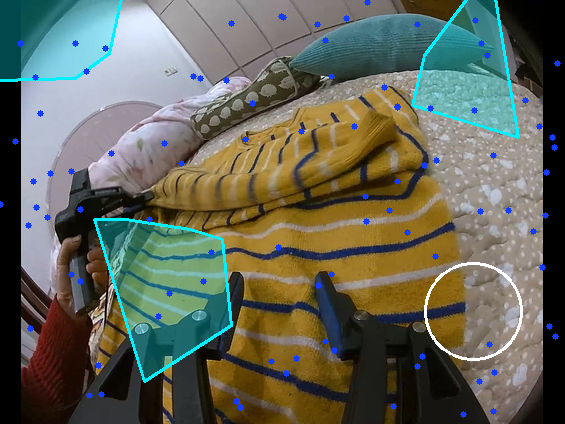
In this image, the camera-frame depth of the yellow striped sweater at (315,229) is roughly 142 millimeters.
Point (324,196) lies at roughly 151 millimeters from the camera.
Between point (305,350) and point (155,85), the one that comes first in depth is point (305,350).
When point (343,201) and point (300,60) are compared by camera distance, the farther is point (300,60).
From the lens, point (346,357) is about 61 millimeters away.
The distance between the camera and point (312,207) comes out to 153 millimeters.
